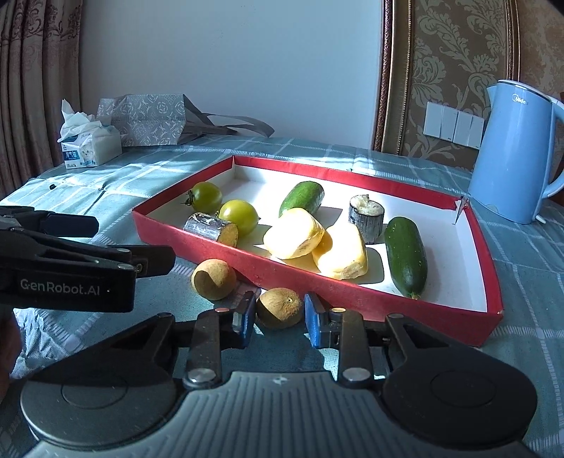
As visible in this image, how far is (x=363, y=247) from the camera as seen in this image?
0.193 m

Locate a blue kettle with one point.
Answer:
(511,155)

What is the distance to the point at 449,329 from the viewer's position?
0.445 feet

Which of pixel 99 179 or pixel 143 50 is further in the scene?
pixel 143 50

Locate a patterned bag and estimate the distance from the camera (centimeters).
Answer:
(145, 118), 51.5 centimeters

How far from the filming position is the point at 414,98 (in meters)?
0.529

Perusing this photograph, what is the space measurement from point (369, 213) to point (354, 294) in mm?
102

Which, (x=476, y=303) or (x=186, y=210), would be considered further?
(x=186, y=210)

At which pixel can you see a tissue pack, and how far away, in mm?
(90, 146), 425 mm

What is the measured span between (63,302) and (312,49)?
0.751 metres

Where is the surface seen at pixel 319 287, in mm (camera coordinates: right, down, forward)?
(25, 33, 160)

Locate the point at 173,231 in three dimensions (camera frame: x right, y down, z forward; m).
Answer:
(-0.083, -0.002, 0.196)

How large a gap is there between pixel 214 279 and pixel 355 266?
0.327ft

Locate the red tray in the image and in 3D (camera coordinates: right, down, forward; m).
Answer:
(353, 299), at (0.045, 0.040, 0.154)

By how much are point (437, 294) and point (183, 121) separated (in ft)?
1.832

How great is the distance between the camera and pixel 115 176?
39.0 cm

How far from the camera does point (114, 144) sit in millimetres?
488

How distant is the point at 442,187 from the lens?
394 millimetres

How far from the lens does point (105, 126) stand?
0.454 metres

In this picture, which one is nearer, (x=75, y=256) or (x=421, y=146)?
(x=75, y=256)

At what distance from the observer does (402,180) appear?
403 millimetres

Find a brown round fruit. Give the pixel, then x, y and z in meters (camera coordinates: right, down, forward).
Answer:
(280, 307), at (0.001, 0.043, 0.151)
